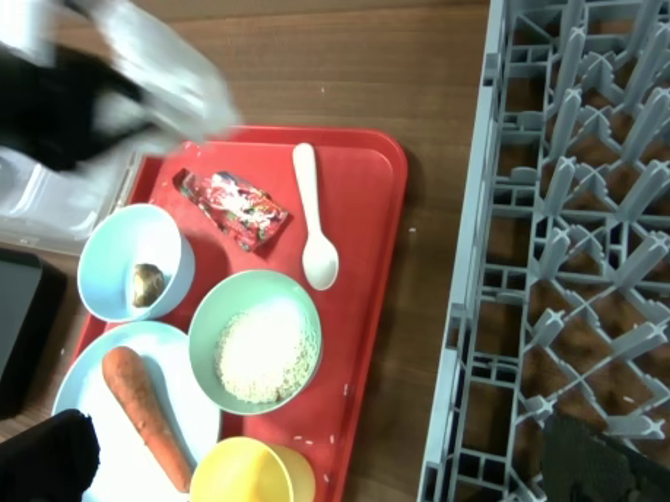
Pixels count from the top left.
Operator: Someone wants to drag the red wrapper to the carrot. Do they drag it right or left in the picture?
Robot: left
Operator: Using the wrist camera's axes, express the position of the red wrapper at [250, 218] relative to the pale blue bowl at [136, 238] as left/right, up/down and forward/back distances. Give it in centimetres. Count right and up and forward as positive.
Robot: 11.6, 2.0, -0.6
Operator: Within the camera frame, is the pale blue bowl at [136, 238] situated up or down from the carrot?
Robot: up
